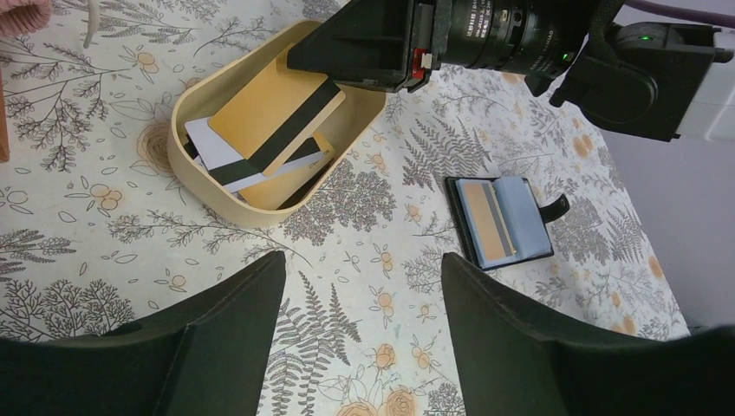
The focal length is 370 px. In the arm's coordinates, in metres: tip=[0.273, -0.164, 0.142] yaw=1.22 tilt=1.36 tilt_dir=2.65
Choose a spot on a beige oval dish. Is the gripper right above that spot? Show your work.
Beige oval dish: pixel (207, 95)
Going straight down, the gripper lands at: (262, 311)
Error right in the picture ≈ -0.066 m
Error up in the picture ≈ 0.130 m
Picture right, in the arm's axes = (cos(yaw), sin(yaw)) = (cos(1.22), sin(1.22)) = (0.344, 0.939)
Picture up, in the arm's axes = (-sin(yaw), cos(yaw)) = (-0.939, 0.344)
Move = error right × picture right + error up × picture up = -0.066 × (0.344, 0.939) + 0.130 × (-0.939, 0.344) = (-0.145, -0.017) m
Goal = tip + move = (0.273, -0.164) + (-0.145, -0.017) = (0.128, -0.181) m
Length of the move = √((-0.145)² + (-0.017)²) = 0.146 m
Lined up (within 0.02 m)? 0.146 ≥ 0.02, so no
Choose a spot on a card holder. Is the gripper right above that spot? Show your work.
Card holder: pixel (555, 210)
Going straight down, the gripper lands at: (262, 311)
Error right in the picture ≈ 0.343 m
Error up in the picture ≈ 0.154 m
Picture right, in the arm's axes = (cos(yaw), sin(yaw)) = (cos(1.22), sin(1.22)) = (0.344, 0.939)
Picture up, in the arm's axes = (-sin(yaw), cos(yaw)) = (-0.939, 0.344)
Move = error right × picture right + error up × picture up = 0.343 × (0.344, 0.939) + 0.154 × (-0.939, 0.344) = (-0.027, 0.375) m
Goal = tip + move = (0.273, -0.164) + (-0.027, 0.375) = (0.246, 0.211) m
Length of the move = √((-0.027)² + 0.375²) = 0.376 m
Lined up (within 0.02 m)? 0.376 ≥ 0.02, so no
